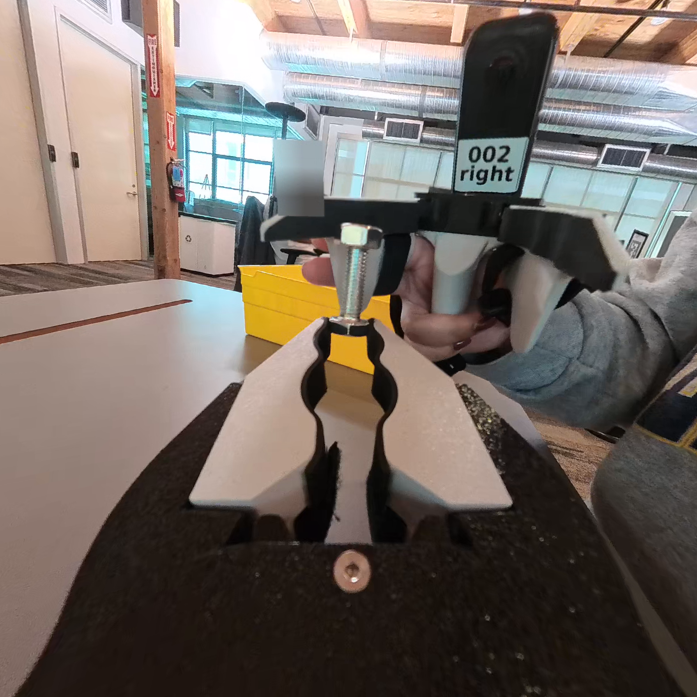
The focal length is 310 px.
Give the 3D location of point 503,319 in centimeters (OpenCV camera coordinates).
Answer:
(8.3, -1.5, 16.7)

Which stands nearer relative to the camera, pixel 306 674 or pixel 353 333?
pixel 306 674

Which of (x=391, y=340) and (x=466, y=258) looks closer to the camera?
(x=391, y=340)

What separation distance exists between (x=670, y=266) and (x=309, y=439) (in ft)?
1.26

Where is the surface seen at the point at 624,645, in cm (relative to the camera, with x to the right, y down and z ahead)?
(4.0, 4.3, 4.5)

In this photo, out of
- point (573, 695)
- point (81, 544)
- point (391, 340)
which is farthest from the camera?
point (81, 544)

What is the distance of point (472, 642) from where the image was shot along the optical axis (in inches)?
1.65

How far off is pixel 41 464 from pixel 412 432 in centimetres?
24.9

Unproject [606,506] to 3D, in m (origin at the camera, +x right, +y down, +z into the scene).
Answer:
(0.198, 0.122, 0.237)

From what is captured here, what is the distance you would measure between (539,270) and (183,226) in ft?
16.54

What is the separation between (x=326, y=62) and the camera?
4027 mm

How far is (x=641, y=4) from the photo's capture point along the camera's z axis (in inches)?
124.37

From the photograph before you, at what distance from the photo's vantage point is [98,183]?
3873 millimetres

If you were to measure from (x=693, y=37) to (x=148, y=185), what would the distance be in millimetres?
6789

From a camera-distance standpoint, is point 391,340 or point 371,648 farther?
point 391,340

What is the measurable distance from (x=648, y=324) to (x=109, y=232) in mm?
5339

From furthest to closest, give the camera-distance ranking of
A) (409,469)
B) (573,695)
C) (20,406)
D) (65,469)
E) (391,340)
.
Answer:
(20,406), (65,469), (391,340), (409,469), (573,695)

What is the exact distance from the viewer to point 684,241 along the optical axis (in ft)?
0.93

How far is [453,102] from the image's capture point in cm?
435.8

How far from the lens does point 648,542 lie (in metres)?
0.20

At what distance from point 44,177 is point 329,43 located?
3580 mm

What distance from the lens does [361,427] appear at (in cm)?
30.0

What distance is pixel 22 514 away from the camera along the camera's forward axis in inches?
6.58
